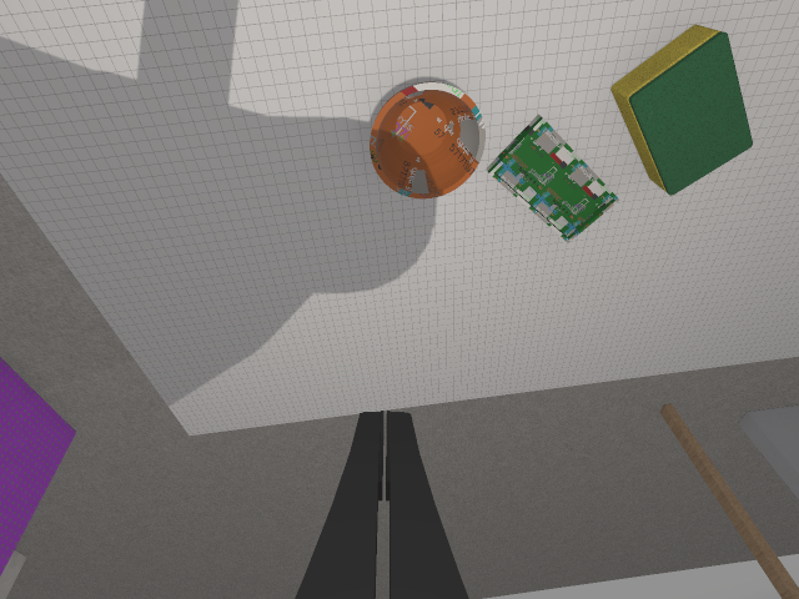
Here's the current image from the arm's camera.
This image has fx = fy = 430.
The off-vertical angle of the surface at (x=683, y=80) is 90°.
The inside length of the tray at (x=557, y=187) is 0.120 m.
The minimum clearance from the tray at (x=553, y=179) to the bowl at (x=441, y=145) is 0.035 m.
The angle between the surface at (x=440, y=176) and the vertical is 25°.
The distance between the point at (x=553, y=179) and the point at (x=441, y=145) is 0.118 m.
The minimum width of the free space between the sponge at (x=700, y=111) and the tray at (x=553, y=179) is 0.033 m.
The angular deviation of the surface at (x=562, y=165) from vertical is 90°.
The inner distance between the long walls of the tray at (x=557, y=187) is 0.056 m.
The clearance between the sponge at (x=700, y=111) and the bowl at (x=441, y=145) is 0.117 m.
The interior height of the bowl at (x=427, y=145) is 0.038 m.
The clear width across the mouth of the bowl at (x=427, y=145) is 0.083 m.
